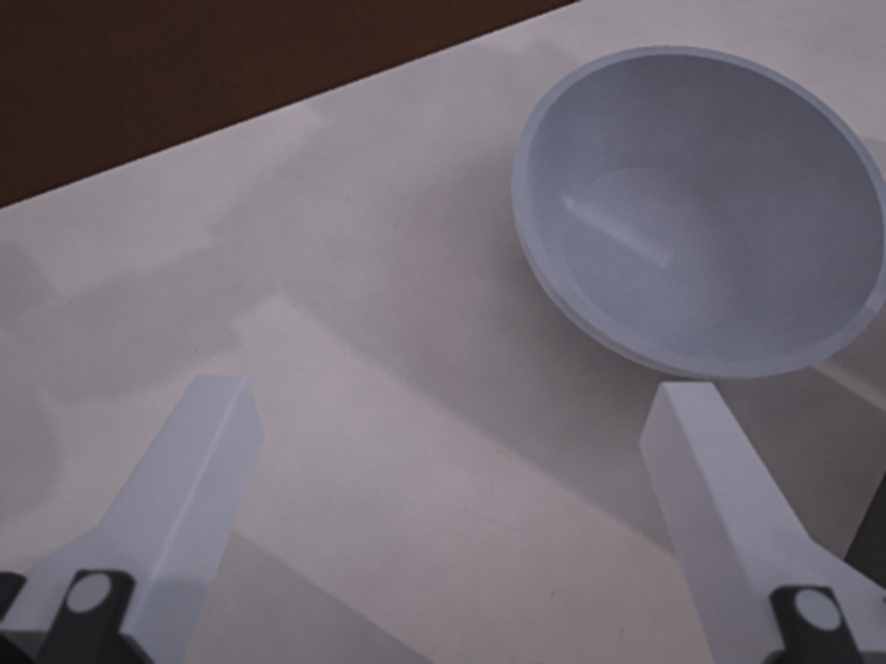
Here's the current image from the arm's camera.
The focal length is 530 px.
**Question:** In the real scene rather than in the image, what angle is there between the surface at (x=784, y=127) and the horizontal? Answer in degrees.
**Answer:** ~69 deg

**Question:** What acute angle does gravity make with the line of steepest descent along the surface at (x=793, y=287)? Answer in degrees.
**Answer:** ~38 deg

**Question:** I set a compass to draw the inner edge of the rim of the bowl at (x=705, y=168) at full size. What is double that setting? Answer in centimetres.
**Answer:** ~12.3 cm

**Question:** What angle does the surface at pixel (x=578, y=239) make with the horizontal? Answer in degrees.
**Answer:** ~0 deg

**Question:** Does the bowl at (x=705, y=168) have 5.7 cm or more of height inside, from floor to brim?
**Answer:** no

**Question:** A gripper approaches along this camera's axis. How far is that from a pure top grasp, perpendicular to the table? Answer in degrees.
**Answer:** ~20 deg

